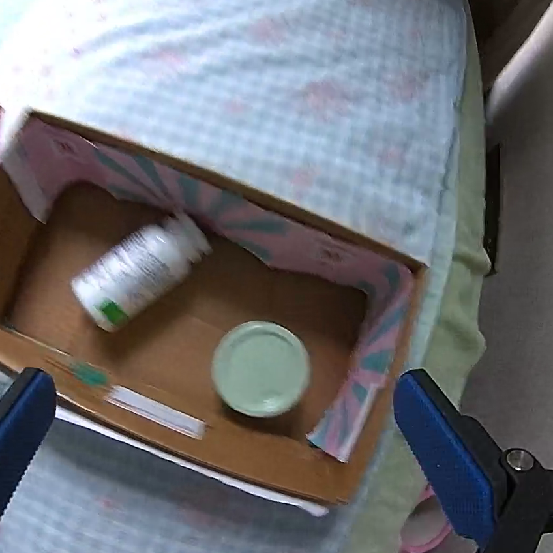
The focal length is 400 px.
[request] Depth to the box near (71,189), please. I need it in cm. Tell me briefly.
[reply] That's 35.0 cm.
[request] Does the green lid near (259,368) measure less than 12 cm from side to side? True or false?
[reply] True.
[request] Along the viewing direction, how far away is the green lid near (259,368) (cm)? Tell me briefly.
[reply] I'd say 27.7 cm.
